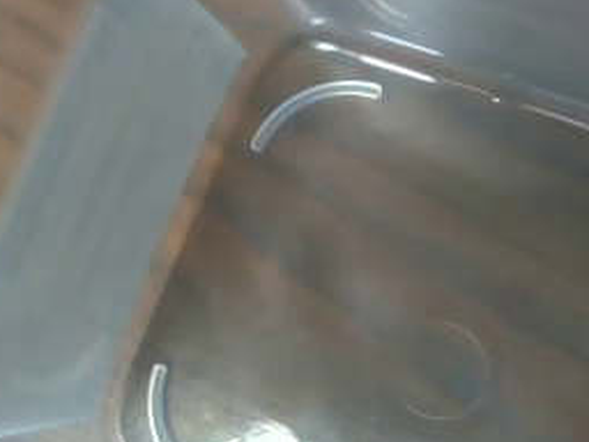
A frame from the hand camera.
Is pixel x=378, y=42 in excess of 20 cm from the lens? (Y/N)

N

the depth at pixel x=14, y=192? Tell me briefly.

Looking through the camera, pixel x=14, y=192 is about 18.5 cm away.

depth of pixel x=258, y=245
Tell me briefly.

The camera is separated from pixel x=258, y=245 by 16.9 cm.

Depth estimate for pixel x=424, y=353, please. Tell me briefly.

From the lens, pixel x=424, y=353 is about 15.8 cm away.

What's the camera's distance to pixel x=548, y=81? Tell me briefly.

In camera coordinates, pixel x=548, y=81 has a depth of 15.7 cm.

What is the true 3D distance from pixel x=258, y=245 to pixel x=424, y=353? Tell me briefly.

As the crow flies, pixel x=258, y=245 to pixel x=424, y=353 is 4.3 cm.

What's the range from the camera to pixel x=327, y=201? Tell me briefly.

The distance from the camera to pixel x=327, y=201 is 16.6 cm.

